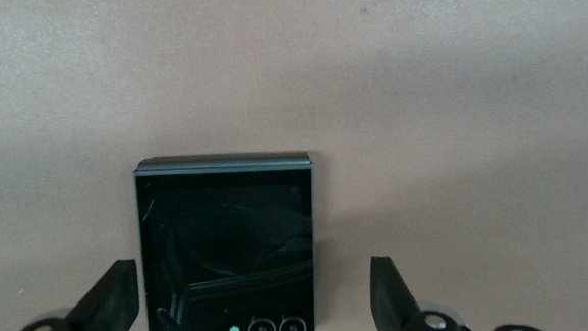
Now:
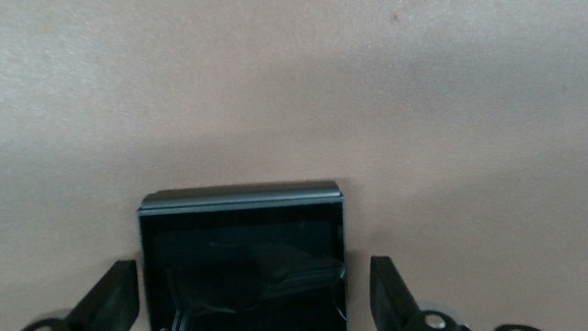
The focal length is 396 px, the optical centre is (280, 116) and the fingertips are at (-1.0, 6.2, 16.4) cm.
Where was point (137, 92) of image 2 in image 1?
[137, 69]
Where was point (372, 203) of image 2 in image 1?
[342, 174]
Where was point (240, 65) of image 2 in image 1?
[228, 48]
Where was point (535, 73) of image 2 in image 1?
[488, 63]
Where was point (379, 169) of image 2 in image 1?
[348, 144]
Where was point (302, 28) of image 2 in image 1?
[283, 16]
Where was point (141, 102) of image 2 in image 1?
[140, 78]
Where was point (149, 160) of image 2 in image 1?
[145, 130]
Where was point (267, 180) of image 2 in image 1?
[248, 150]
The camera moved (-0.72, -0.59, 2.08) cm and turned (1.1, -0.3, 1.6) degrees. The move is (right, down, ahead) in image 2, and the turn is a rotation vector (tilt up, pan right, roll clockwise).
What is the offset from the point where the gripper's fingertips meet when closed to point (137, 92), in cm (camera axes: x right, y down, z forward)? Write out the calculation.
Same point in image 1: (137, 69)
Lens distortion: small
Without the rotation = (137, 69) rotated by (-1.1, 0.3, -1.6) degrees = (138, 81)
Disparity in y = 81 - 92 = -11 px
Pixels from centre = 81 - 116 = -35 px
Depth = (focal length * move down - pixels from centre * move ahead) / disparity = (396 * (-0.59) - (-35) * 2.08) / (-11) = (-233.64 - (-72.8)) / (-11) = -160.84 / (-11) = 14.6 cm
Right of the camera = (x - centre x) * depth / focal length = (137 - 280) * 14.6 / 396 = -5.3 cm
Down from the camera = (y - centre y) * depth / focal length = (92 - 116) * 14.6 / 396 = -0.9 cm
Offset = (right, down, depth) - fingertips = (-5.3, -0.9, 14.6) - (-1.0, 6.2, 16.4) = (-4.3, -7.1, -1.8) cm
Would the fingertips close on that exact spot? no
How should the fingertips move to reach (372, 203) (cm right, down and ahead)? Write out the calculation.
Same point in image 1: (342, 174)
Lens distortion: small
Without the rotation = (342, 174) rotated by (-1.1, 0.3, -1.6) degrees = (346, 180)
Disparity in x = 346 - 372 = -26 px
Pixels from centre = 346 - 280 = 66 px
Depth = (focal length * move right - pixels from centre * move ahead) / disparity = (396 * (-0.72) - 66 * 2.08) / (-26) = (-285.12 - 137.28) / (-26) = -422.4 / (-26) = 16.2 cm
Right of the camera = (x - centre x) * depth / focal length = (372 - 280) * 16.2 / 396 = 3.8 cm
Down from the camera = (y - centre y) * depth / focal length = (203 - 116) * 16.2 / 396 = 3.6 cm
Offset = (right, down, depth) - fingertips = (3.8, 3.6, 16.2) - (-1.0, 6.2, 16.4) = (4.8, -2.6, -0.2) cm
Would the fingertips close on that exact spot? no
